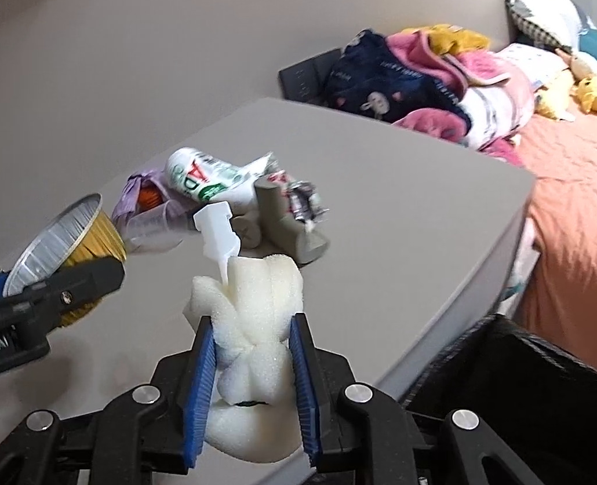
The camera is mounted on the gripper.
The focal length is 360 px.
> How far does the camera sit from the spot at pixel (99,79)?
roughly 0.434 meters
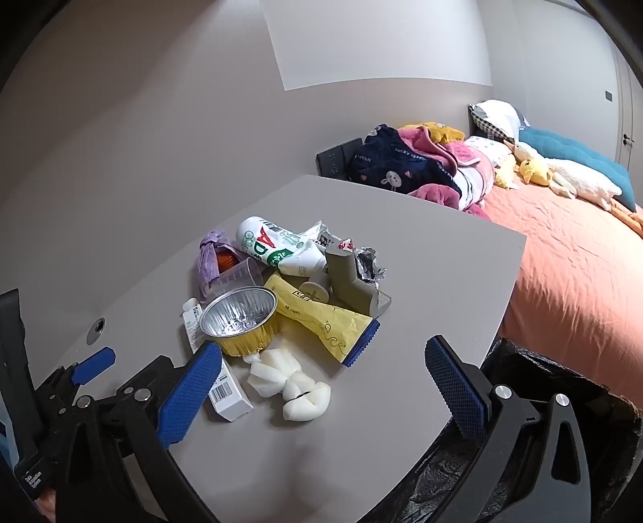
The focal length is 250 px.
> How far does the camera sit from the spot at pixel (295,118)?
roughly 0.490 meters
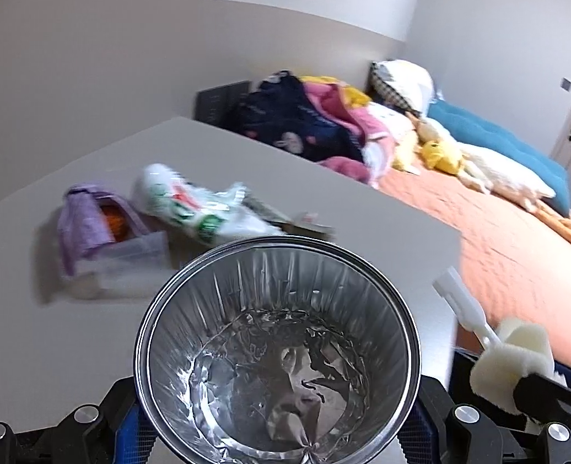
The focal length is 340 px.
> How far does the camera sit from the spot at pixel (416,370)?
roughly 0.083 meters
